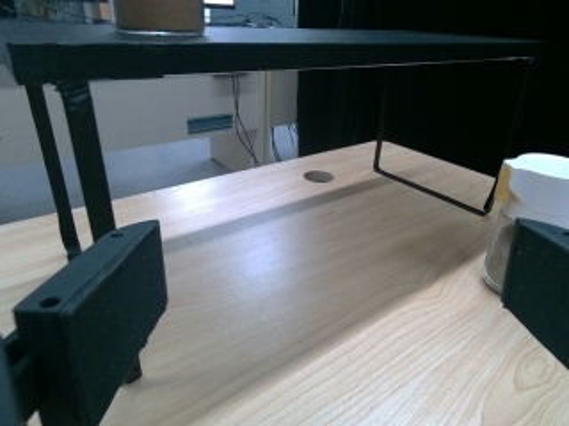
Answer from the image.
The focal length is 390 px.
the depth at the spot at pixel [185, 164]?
About 2637 mm.
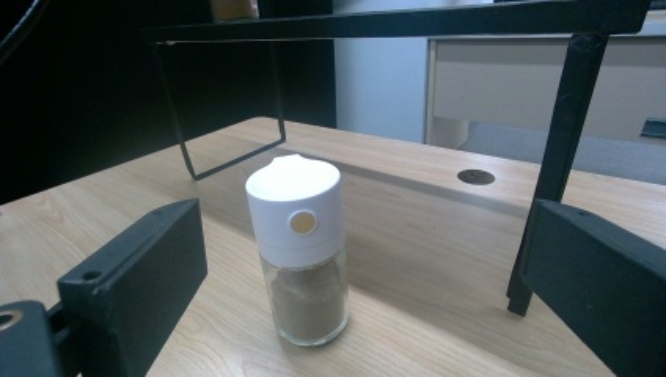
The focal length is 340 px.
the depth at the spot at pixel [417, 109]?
About 1825 mm.
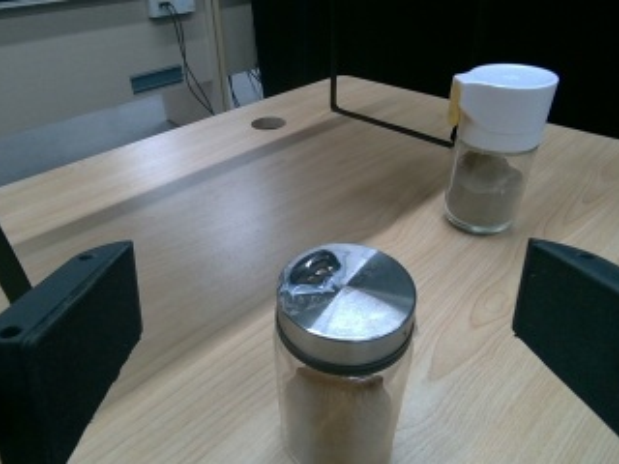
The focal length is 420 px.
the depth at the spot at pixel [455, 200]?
About 460 mm.
